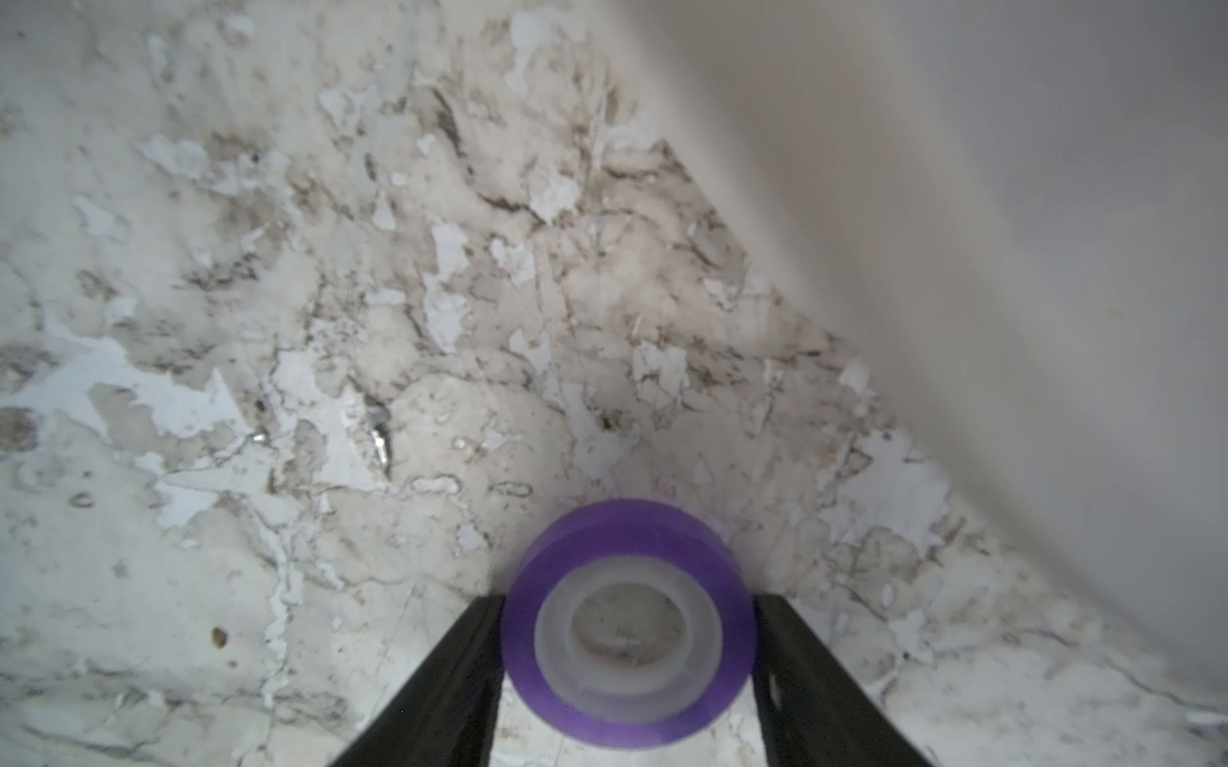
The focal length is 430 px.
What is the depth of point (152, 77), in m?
0.073
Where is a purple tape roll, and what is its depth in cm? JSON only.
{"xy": [607, 531], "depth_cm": 8.6}
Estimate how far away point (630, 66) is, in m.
0.071
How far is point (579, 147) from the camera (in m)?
0.075
